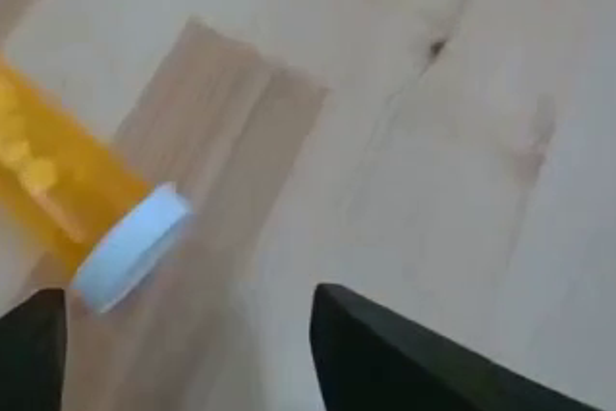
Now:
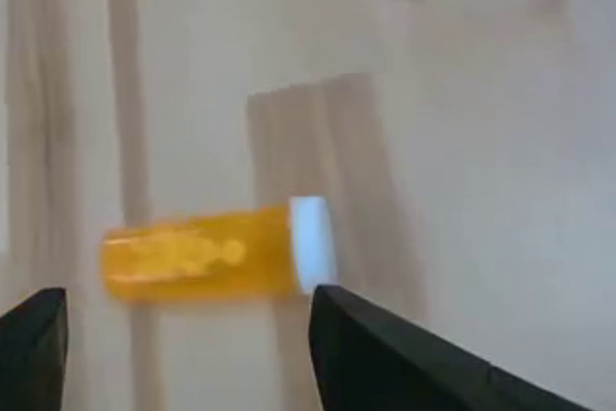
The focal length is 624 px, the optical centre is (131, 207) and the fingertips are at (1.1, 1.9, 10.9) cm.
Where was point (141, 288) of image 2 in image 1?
out of view
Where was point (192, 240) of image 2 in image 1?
[13, 126]
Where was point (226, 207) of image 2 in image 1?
[81, 113]
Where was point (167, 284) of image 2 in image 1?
out of view
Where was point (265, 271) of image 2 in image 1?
[60, 222]
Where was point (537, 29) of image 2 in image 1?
[498, 178]
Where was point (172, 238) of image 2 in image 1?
[2, 98]
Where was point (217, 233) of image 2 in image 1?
[43, 139]
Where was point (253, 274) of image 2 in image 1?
[43, 217]
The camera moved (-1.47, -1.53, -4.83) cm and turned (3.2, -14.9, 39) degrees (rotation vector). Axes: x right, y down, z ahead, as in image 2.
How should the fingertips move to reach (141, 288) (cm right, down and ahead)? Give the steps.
Match in image 1: out of view, so can't triangulate
Depth by eye: about 18.4 cm
Right of the camera = (x - centre x) * depth / focal length = (141 - 131) * 18.4 / 624 = 0.3 cm
Down from the camera = (y - centre y) * depth / focal length = (288 - 207) * 18.4 / 624 = 2.4 cm
From the fingertips = (right, down, depth) - fingertips = (0.3, 2.4, 18.4) - (1.1, 1.9, 10.9) = (-0.8, 0.5, 7.5) cm
Is that point where the fingertips would close? no
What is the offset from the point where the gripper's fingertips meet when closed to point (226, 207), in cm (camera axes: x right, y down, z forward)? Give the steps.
Match in image 1: (81, 113)
Lens distortion: small
Without the rotation = (81, 113) rotated by (-3.2, 14.9, -39) degrees = (195, 145)
Parallax in y = 145 - 207 = -62 px
Pixels from centre = 145 - 207 = -62 px
Depth = (focal length * move down - pixels from centre * move ahead) / parallax = (624 * (-1.53) - (-62) * (-4.83)) / (-62) = (-954.72 - 299.46) / (-62) = -1254.18 / (-62) = 20.2 cm
Right of the camera = (x - centre x) * depth / focal length = (226 - 131) * 20.2 / 624 = 3.1 cm
Down from the camera = (y - centre y) * depth / focal length = (207 - 207) * 20.2 / 624 = 0.0 cm
From the fingertips = (right, down, depth) - fingertips = (3.1, 0.0, 20.2) - (1.1, 1.9, 10.9) = (2.0, -1.9, 9.3) cm
Is that point where the fingertips would close? no
